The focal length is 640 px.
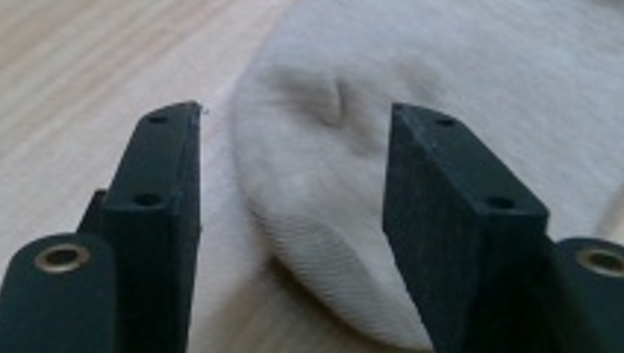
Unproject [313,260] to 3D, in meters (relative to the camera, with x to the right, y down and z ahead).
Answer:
(0.000, 0.016, 0.127)

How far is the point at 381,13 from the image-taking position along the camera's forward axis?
156 millimetres

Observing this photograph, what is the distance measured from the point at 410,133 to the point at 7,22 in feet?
0.380

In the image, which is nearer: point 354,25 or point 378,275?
point 378,275

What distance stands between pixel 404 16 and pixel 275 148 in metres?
0.047

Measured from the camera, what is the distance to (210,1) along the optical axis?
15.8cm

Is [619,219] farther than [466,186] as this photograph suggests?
Yes

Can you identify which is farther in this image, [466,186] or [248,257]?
[248,257]

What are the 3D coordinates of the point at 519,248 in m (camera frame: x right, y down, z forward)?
(0.023, 0.008, 0.075)

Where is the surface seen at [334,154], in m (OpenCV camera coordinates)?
(0.004, -0.005, 0.140)

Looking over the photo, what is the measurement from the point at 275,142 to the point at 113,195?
69 millimetres

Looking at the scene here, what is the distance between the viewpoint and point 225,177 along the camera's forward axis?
0.454ft

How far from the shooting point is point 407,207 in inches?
3.80

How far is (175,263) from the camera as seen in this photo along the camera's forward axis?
2.94 inches

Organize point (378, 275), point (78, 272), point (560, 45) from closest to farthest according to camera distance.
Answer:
point (78, 272)
point (378, 275)
point (560, 45)

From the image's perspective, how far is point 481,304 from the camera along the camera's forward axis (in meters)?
0.078

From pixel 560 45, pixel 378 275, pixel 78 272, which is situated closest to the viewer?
pixel 78 272

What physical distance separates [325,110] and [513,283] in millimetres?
73

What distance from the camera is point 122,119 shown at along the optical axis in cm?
14.4

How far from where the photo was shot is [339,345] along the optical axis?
0.410 feet

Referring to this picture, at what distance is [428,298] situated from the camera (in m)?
0.090

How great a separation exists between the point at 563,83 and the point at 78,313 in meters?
0.121
